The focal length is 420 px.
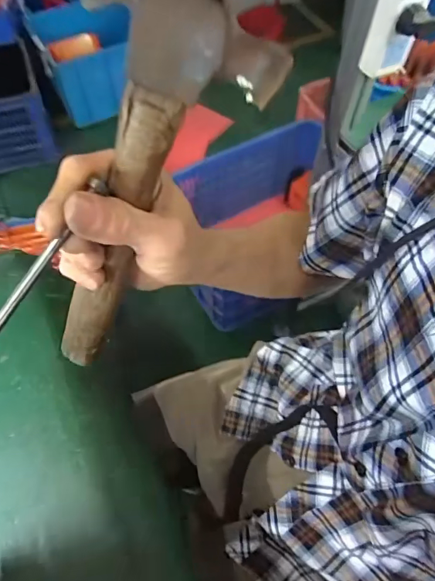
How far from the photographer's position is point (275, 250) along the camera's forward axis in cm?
39.9

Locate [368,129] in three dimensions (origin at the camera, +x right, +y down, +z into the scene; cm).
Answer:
(26.9, -28.6, 76.5)

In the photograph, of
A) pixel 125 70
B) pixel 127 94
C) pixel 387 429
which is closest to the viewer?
pixel 127 94

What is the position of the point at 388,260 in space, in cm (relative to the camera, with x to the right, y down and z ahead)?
(12.3, -2.2, 30.7)

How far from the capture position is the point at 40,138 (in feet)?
5.518

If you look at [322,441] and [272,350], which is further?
[272,350]

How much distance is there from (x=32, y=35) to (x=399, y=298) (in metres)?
2.017

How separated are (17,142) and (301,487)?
66.12 inches

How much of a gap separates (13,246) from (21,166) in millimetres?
737

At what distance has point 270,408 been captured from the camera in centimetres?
57.9

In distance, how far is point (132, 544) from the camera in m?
0.392

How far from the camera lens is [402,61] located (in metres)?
0.544

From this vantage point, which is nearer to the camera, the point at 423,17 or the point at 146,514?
the point at 146,514

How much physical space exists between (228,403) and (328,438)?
0.139 metres

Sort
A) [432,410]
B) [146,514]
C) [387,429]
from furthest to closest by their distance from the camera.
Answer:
[146,514] > [387,429] > [432,410]

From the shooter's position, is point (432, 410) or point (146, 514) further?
point (146, 514)

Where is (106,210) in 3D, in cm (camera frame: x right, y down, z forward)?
(-5.7, -4.1, 21.7)

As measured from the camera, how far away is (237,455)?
554mm

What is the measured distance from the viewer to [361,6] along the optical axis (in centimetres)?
57.9

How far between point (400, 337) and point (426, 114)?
5.71 inches

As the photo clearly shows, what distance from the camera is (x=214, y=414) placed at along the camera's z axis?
1.904 feet

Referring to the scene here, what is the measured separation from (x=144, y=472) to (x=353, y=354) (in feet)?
0.870

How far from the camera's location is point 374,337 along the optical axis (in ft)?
1.093
